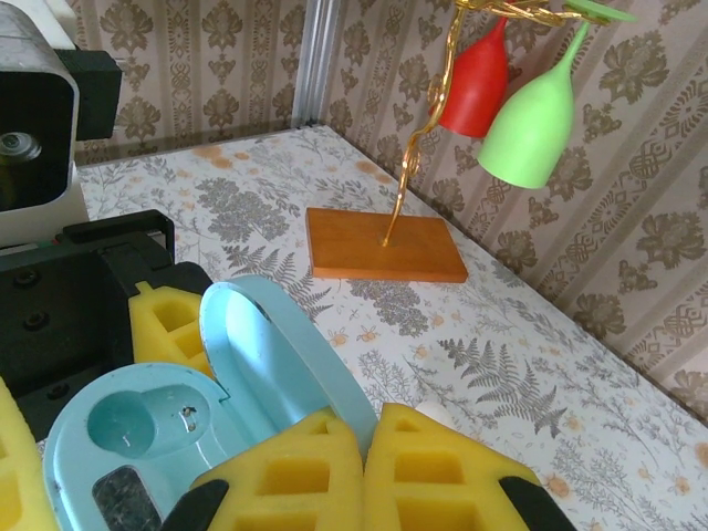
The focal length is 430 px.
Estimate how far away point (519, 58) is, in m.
0.55
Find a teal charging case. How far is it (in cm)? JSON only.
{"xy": [148, 426], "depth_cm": 10.0}
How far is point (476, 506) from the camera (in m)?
0.06
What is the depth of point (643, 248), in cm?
51.6
